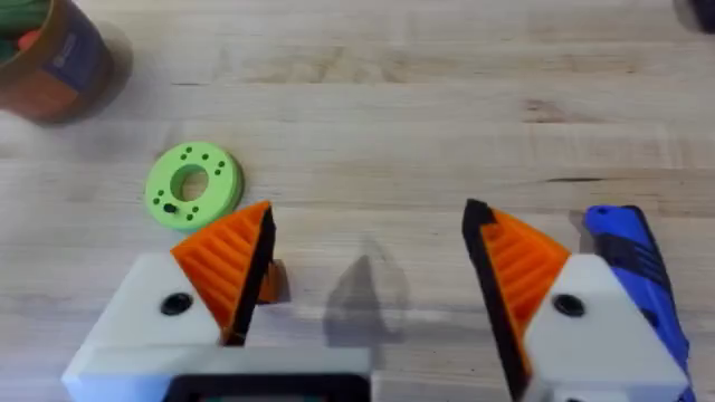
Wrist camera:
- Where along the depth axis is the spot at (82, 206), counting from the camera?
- 40.9cm
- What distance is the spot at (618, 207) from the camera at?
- 33.0cm
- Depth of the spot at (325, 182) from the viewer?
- 39.5cm
